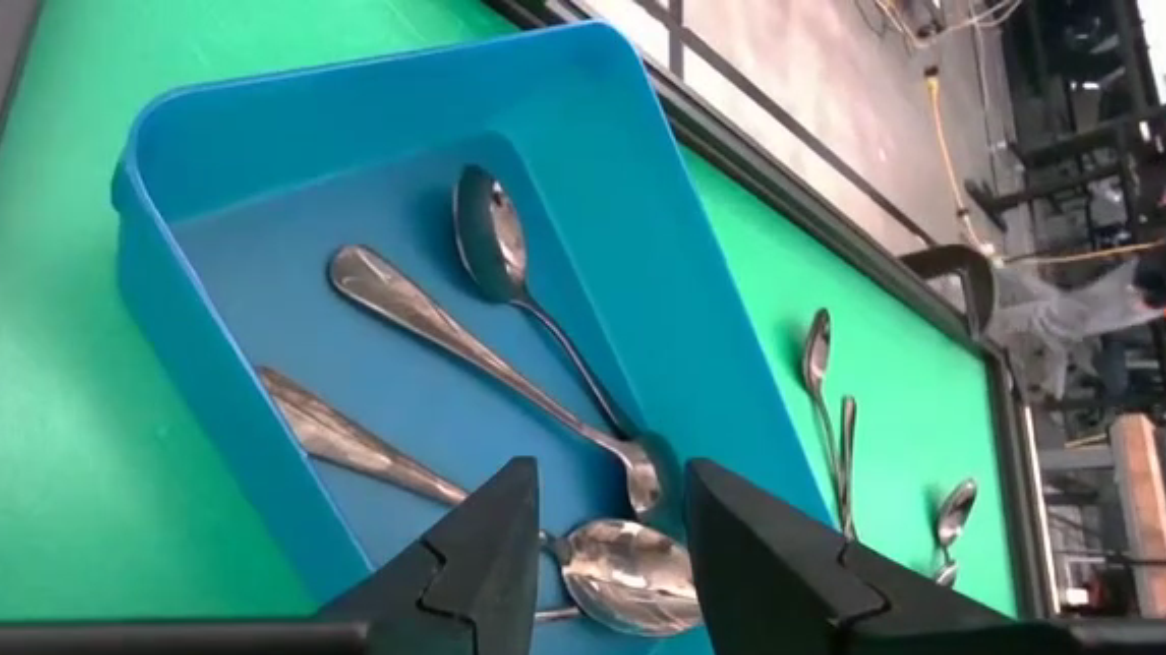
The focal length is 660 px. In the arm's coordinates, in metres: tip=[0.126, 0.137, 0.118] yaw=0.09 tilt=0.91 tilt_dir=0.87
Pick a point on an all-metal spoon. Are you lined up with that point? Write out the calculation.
All-metal spoon: pixel (367, 277)
Going straight down, the gripper lands at: (301, 508)
Error right in the image ≈ 0.013 m
Error up in the image ≈ 0.077 m
Image right, in the arm's axes = (cos(yaw), sin(yaw)) = (cos(0.09), sin(0.09)) = (0.996, 0.090)
Image up, in the arm's axes = (-sin(yaw), cos(yaw)) = (-0.090, 0.996)
Move = error right × image right + error up × image up = 0.013 × (0.996, 0.090) + 0.077 × (-0.090, 0.996) = (0.006, 0.078) m
Target = tip + move = (0.126, 0.137) + (0.006, 0.078) = (0.132, 0.215) m
Length of the move = √(0.006² + 0.078²) = 0.078 m
Lined up (within 0.02 m)? 0.078 ≥ 0.02, so no
